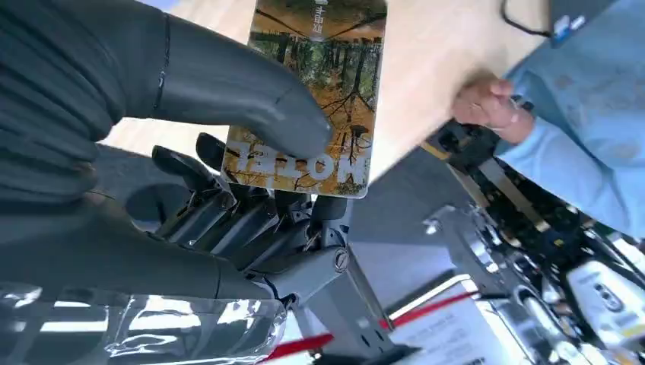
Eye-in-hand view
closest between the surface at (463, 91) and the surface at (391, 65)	the surface at (391, 65)
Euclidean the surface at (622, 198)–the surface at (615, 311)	1243 millimetres
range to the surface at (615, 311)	1471 millimetres
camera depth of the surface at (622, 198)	632 millimetres
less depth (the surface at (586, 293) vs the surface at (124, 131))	the surface at (124, 131)
